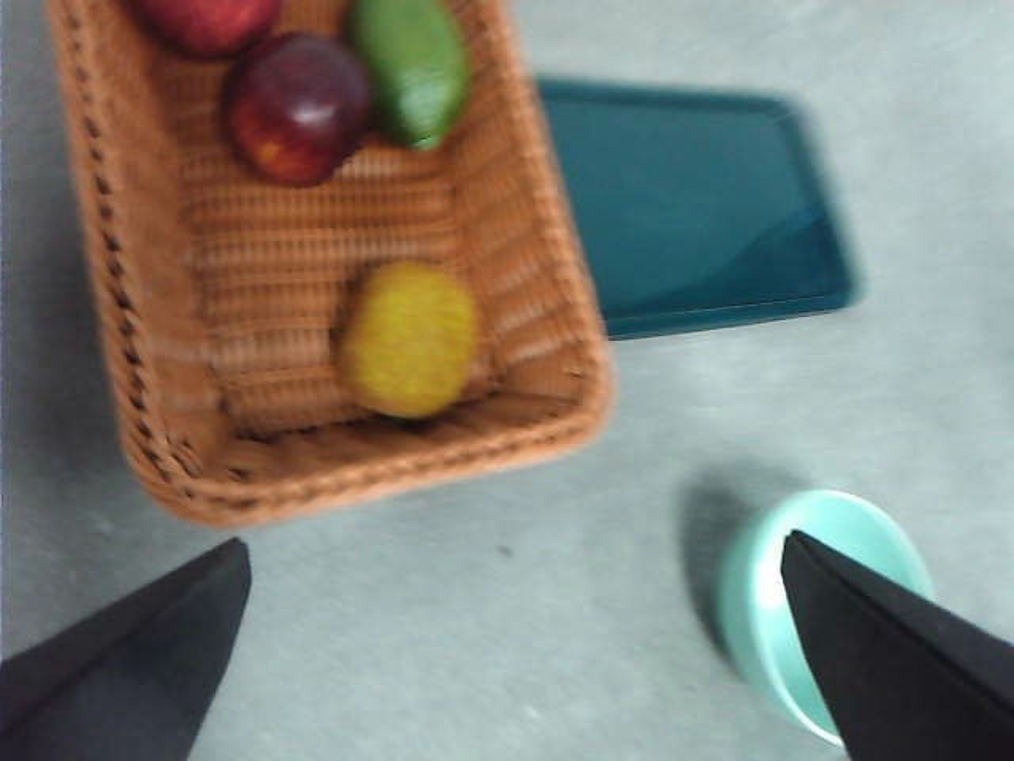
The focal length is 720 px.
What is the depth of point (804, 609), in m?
0.114
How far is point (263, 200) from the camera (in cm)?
33.5
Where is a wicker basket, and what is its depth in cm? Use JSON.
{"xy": [574, 340], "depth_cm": 32.9}
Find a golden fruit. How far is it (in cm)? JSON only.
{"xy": [409, 336], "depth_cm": 29.9}
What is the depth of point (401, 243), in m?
0.361
